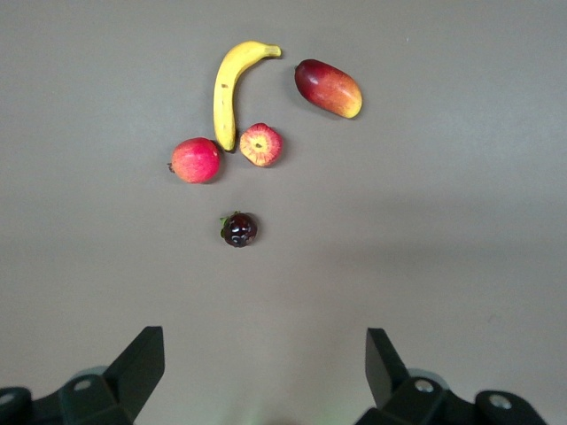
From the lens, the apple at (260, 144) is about 55.0 cm away.
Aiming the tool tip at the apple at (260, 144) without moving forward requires 3.1 cm left and 14.2 cm up.
